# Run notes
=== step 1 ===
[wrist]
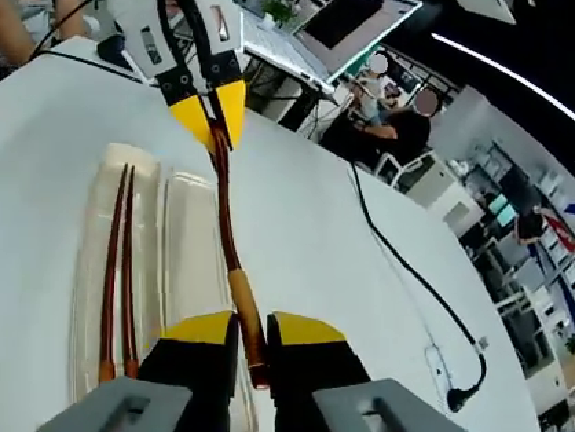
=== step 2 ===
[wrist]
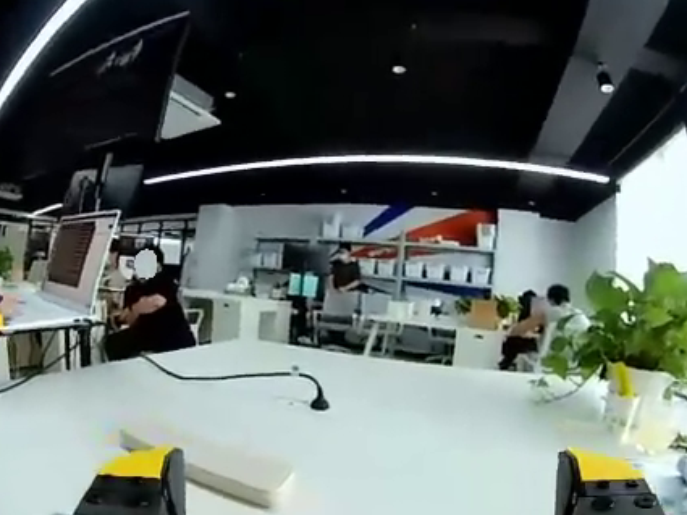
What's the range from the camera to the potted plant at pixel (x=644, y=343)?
Roughly 45.9 centimeters
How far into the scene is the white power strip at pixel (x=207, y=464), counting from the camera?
Roughly 29.9 centimeters
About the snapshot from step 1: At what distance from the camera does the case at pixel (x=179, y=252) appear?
Roughly 21.8 centimeters
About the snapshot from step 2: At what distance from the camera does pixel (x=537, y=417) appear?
Roughly 56.2 centimeters
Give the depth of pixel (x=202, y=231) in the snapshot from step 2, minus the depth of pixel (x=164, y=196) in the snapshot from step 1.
520.8 centimeters
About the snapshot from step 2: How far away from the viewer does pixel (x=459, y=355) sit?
Roughly 272.8 centimeters
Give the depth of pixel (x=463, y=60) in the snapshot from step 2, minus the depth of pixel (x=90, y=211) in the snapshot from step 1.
217.5 centimeters
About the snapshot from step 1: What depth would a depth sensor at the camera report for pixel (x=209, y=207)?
Roughly 27.5 centimeters
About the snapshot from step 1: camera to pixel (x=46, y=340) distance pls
Roughly 11.0 centimeters
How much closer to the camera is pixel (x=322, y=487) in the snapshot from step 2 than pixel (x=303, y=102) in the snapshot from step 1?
35.6 centimeters
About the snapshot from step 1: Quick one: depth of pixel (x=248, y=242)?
Roughly 27.6 centimeters
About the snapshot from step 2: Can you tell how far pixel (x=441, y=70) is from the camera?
Roughly 255.0 centimeters
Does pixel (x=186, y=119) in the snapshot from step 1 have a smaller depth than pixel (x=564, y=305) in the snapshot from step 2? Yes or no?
Yes
